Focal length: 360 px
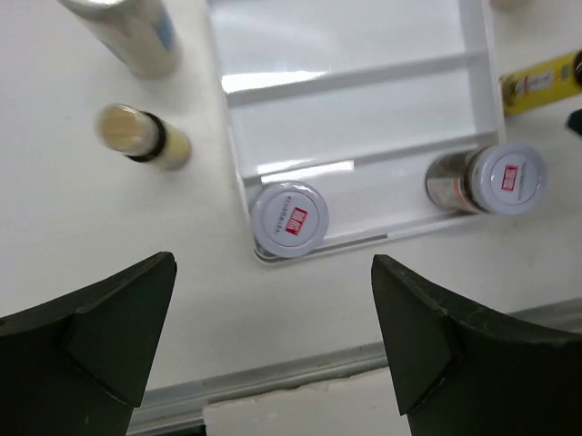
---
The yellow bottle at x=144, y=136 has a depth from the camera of 215 millimeters.
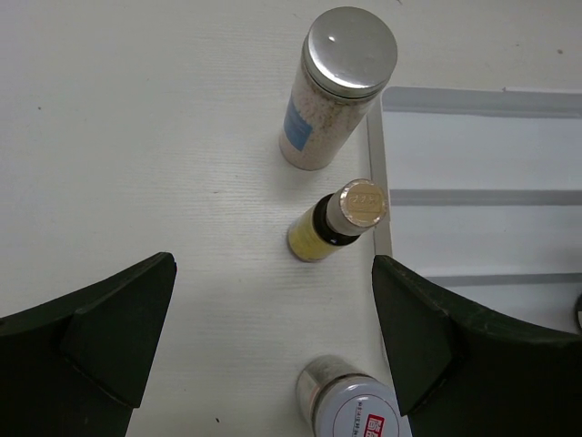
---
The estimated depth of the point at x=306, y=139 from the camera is 286 millimeters.
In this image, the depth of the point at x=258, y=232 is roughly 335 millimeters.
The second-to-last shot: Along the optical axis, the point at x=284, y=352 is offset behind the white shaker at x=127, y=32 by 157 millimeters.
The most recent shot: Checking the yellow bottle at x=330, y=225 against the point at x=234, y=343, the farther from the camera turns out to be the point at x=234, y=343.
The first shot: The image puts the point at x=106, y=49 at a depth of 339 millimeters.
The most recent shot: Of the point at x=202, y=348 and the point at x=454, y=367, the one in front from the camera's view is the point at x=454, y=367.
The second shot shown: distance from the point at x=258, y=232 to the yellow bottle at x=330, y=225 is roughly 129 millimeters
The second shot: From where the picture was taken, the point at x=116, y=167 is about 329 millimeters away.
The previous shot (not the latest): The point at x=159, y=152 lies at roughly 256 millimeters from the camera.
